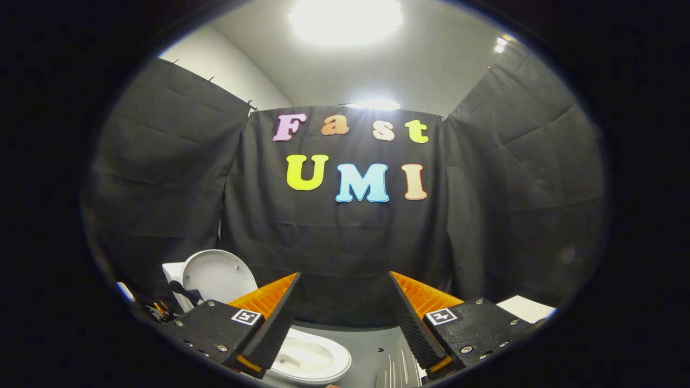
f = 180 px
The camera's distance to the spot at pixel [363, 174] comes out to 4.0ft.
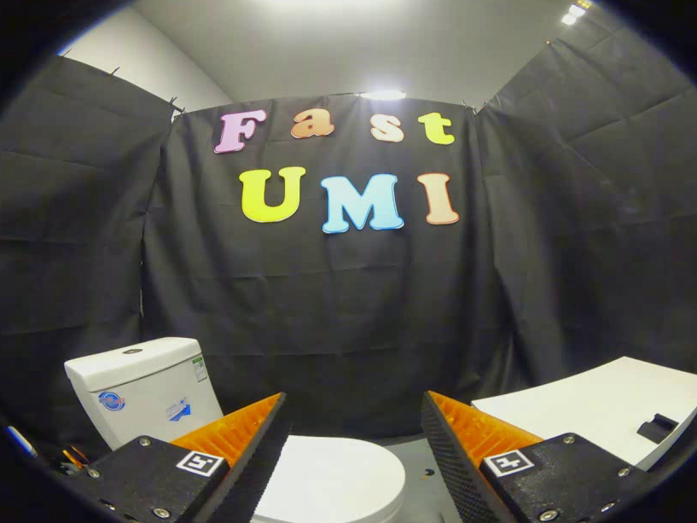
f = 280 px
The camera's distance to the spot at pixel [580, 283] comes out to 2.1ft.
